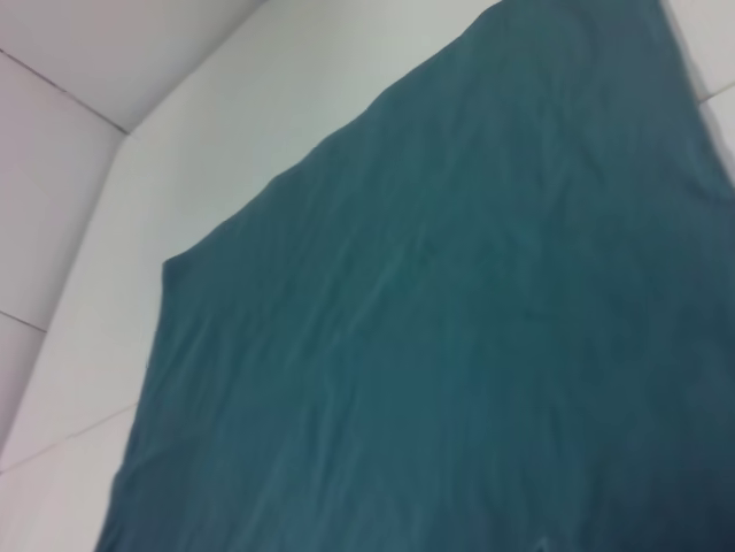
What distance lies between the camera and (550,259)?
364 millimetres

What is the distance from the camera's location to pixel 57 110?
1.10 meters

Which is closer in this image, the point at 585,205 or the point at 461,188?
the point at 585,205

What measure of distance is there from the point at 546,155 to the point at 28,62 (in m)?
0.93

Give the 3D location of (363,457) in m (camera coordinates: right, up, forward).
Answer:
(-0.006, -0.100, 0.392)

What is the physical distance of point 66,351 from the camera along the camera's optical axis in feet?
2.85

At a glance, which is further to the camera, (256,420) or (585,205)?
(256,420)

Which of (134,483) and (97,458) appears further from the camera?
(97,458)

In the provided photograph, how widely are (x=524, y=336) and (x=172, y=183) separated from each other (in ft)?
2.13

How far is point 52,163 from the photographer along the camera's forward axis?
1065 mm

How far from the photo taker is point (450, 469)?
1.124ft

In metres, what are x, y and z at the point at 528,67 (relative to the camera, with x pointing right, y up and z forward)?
(0.101, 0.139, 0.459)

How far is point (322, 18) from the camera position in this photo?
78.7cm

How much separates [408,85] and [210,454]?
12.80 inches

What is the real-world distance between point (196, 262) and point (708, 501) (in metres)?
0.55

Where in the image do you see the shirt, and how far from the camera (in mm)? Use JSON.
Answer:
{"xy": [459, 344], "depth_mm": 380}

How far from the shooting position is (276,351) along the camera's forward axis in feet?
1.69

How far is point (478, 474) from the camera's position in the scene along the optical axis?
32.9 centimetres
